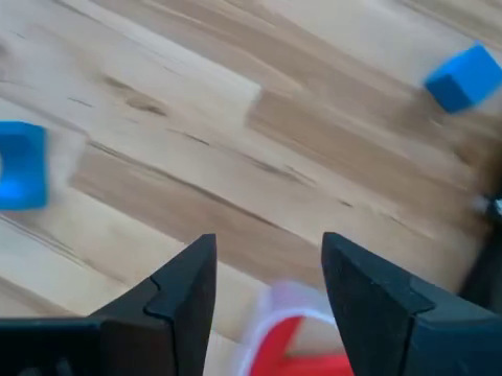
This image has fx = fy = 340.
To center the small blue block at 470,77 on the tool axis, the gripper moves 5.6 in to the right and 1.8 in up.
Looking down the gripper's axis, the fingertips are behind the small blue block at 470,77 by 5.5 in.
